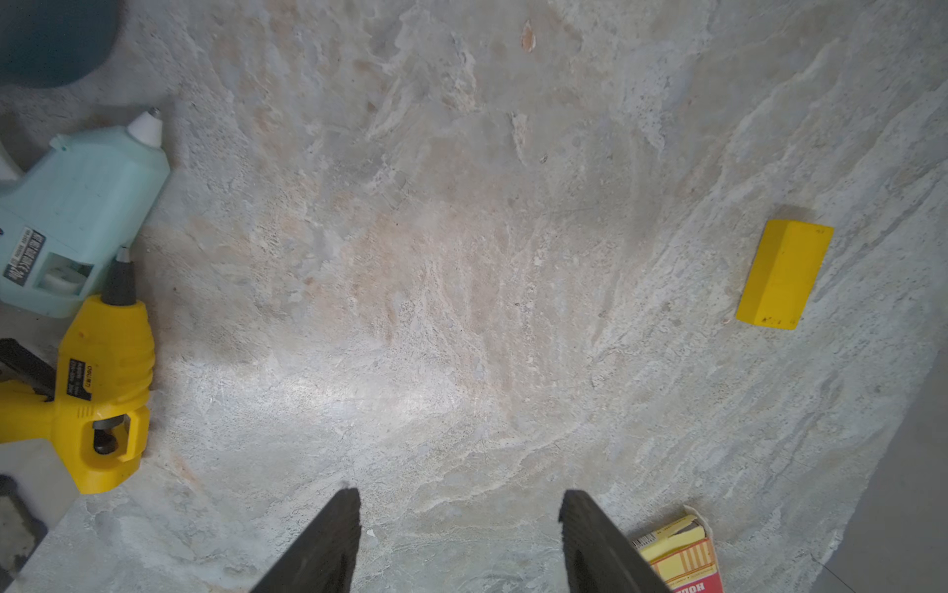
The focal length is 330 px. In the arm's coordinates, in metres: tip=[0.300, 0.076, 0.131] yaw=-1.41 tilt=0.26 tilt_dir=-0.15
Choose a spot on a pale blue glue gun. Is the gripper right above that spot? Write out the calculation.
Pale blue glue gun: pixel (74, 208)
Going straight down, the gripper lands at: (446, 357)
Offset right in the image ≈ -0.176 m
Offset up in the image ≈ 0.081 m
Image right, in the arm's axes = (cos(yaw), sin(yaw)) = (cos(-1.41), sin(-1.41)) = (0.160, -0.987)
Image up, in the arm's axes = (-sin(yaw), cos(yaw)) = (0.987, 0.160)
Move = offset right × image right + offset up × image up = -0.176 × (0.160, -0.987) + 0.081 × (0.987, 0.160) = (0.052, 0.187) m
Goal = tip + move = (0.300, 0.076) + (0.052, 0.187) = (0.352, 0.263) m
Distance to move = √(0.052² + 0.187²) = 0.194 m
Lined up (within 0.02 m)? 0.194 ≥ 0.02, so no
